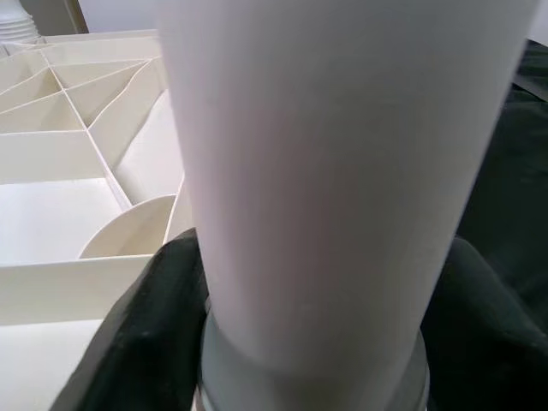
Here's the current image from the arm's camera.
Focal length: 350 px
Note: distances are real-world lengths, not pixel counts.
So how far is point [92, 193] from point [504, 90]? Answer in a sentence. They're about 217 mm apart.
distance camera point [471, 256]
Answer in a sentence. The camera is 66 mm from point [471, 256].
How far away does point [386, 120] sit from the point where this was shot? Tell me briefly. Depth: 46 mm.
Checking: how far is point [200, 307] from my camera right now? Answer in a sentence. It's 64 mm away.
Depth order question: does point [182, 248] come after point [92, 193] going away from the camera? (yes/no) No.
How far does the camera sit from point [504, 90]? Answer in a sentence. It's roughly 51 mm from the lens.
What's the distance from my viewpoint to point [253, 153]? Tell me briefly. 50 mm or so.
